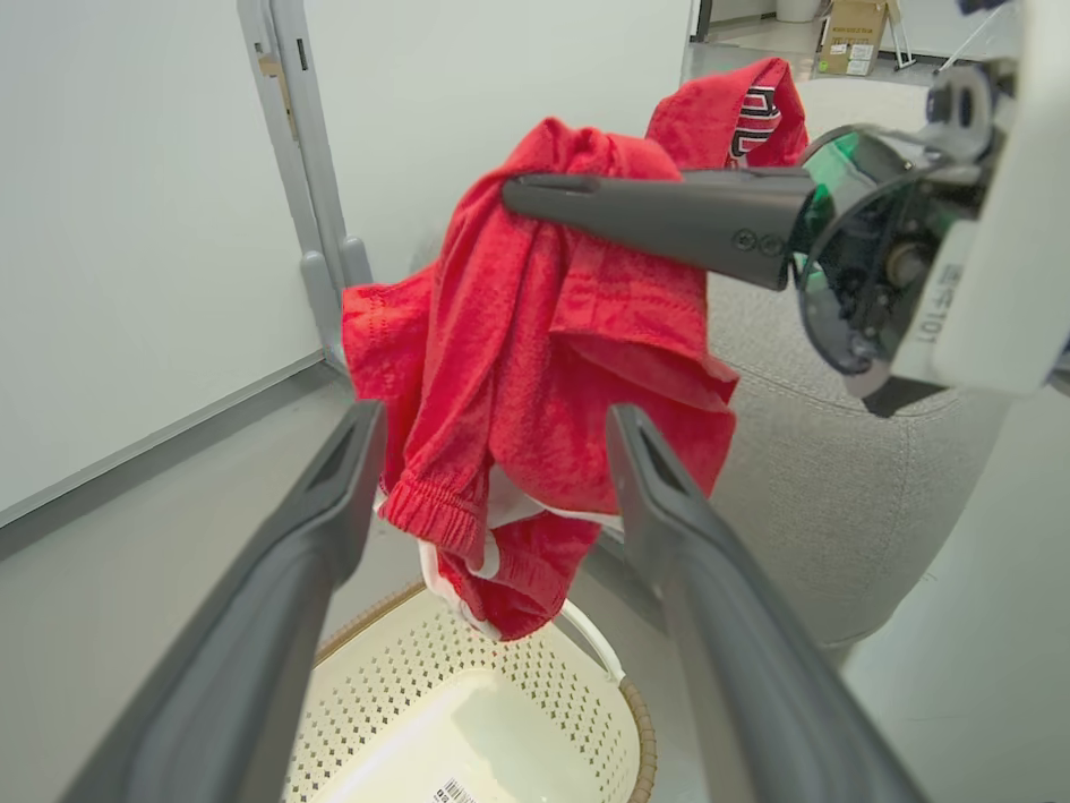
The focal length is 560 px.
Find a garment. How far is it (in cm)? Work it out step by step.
Position in the image: (547, 339)
Endpoints: (481, 177), (725, 460)
Span in pixels = sqrt((725 - 481)^2 + (460 - 177)^2) = 374 px
Physical span: about 11.5 cm
Distance from the camera = focal length * physical span / span in pixels = 560 * 11.5 / 374 = 17.2 cm
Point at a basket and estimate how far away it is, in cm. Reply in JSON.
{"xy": [458, 701], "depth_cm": 52.5}
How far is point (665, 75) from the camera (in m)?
1.25
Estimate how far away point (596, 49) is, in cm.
105.6
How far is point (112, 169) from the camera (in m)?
0.59
